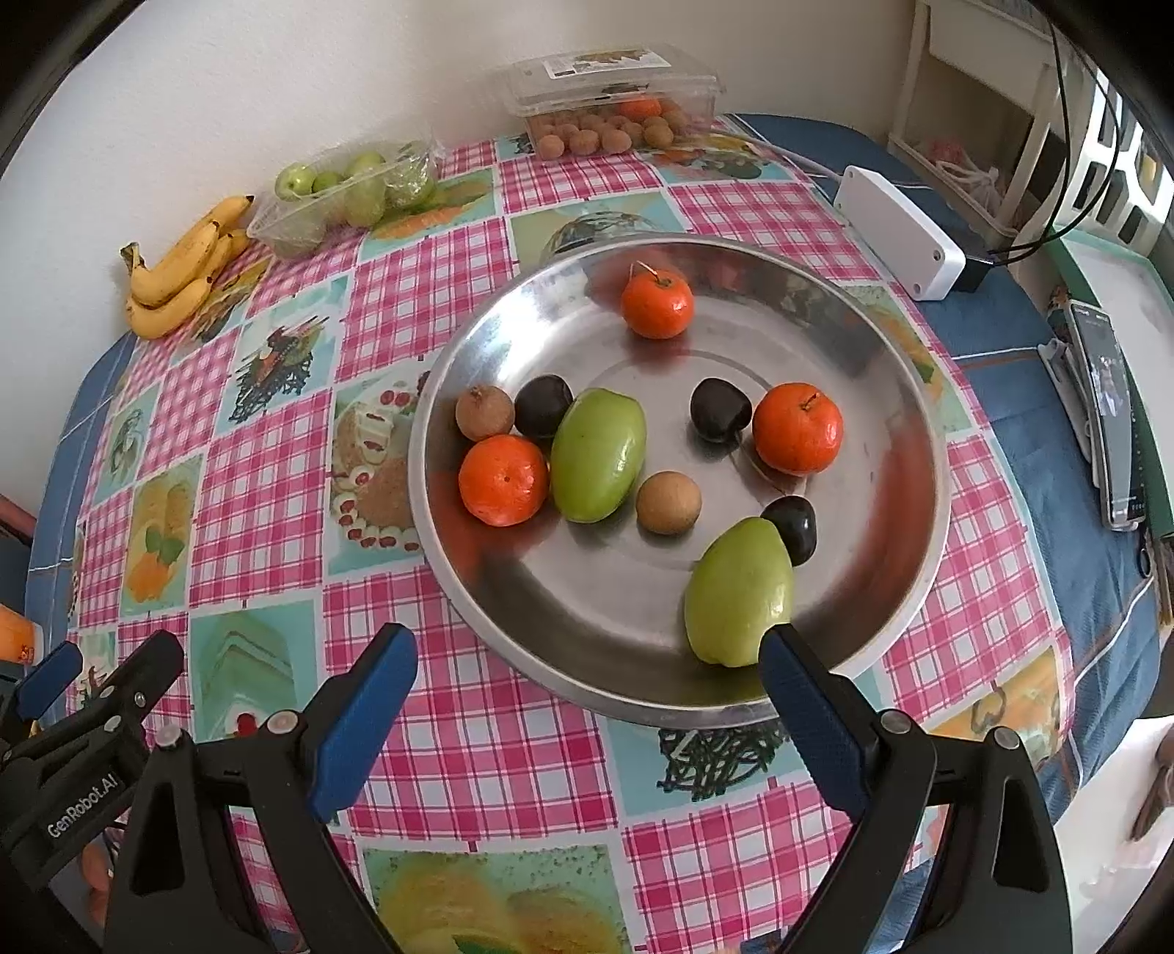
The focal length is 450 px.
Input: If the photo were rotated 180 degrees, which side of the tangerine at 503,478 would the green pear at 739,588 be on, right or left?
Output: left
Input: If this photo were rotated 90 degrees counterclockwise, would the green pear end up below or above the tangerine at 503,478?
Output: above
